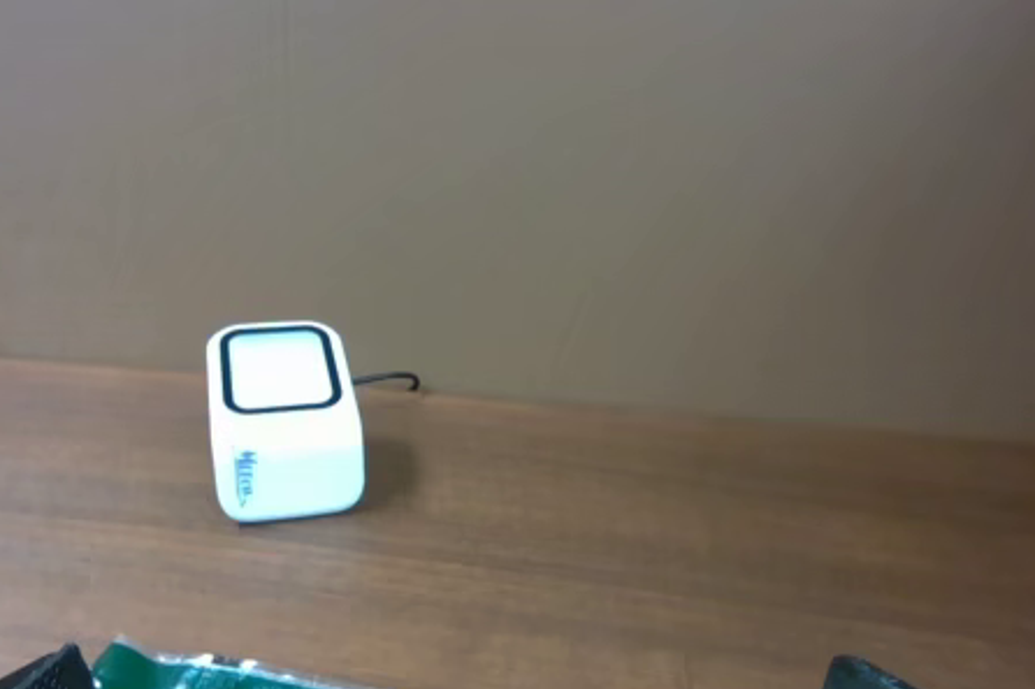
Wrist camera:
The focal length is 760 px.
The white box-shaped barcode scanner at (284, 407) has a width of 9 cm.
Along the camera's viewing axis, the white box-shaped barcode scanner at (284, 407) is 45 cm out.
